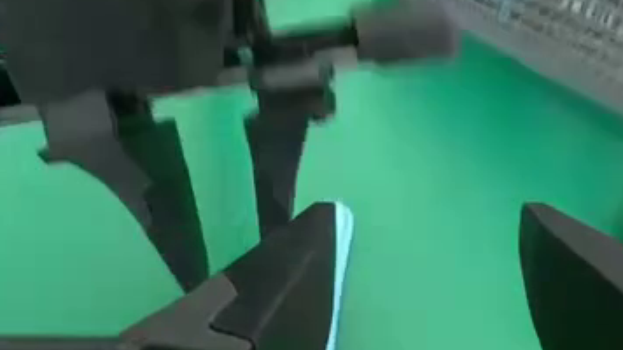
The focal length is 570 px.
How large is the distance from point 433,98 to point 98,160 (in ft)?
0.868

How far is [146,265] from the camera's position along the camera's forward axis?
11.69 inches

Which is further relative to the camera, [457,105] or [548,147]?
[457,105]

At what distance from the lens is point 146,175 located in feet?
0.647

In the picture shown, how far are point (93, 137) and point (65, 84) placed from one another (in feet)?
0.150

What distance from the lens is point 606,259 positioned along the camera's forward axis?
77 millimetres

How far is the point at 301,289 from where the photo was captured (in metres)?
0.078

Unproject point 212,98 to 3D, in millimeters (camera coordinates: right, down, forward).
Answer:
(-66, -53, 393)

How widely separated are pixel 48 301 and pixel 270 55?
0.573 feet

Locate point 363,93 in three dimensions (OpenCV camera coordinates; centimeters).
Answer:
(3.7, -5.8, 40.1)

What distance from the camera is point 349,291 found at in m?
0.287

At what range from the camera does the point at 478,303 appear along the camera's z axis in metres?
0.280

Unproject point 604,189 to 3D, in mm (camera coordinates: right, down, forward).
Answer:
(182, 10, 336)

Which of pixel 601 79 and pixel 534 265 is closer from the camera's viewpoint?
pixel 534 265

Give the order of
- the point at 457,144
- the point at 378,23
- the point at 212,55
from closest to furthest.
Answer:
1. the point at 212,55
2. the point at 378,23
3. the point at 457,144

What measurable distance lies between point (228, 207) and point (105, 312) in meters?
0.080

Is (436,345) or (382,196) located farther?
(382,196)

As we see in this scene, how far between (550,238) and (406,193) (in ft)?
0.806

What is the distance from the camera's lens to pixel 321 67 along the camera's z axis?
18.9cm

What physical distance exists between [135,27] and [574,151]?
315 mm

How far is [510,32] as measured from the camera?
432mm

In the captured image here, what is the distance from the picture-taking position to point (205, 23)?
130mm

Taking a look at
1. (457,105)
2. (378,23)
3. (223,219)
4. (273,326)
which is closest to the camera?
(273,326)
